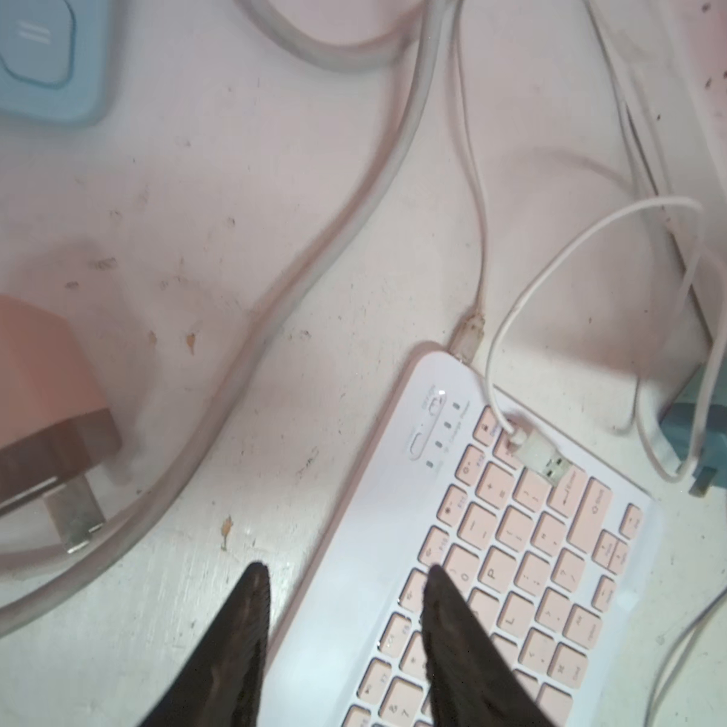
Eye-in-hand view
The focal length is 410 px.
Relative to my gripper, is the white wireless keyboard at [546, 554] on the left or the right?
My answer: right.

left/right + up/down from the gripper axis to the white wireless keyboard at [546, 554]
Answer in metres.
Move 0.089 m right and 0.063 m down.

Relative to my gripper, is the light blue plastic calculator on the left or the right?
My answer: left.

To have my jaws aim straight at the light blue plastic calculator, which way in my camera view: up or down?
Up, as the camera sees it.

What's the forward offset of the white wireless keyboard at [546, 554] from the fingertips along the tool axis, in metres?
I'd say 0.059 m.

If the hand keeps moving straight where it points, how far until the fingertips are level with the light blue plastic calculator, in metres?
Approx. 0.073 m.

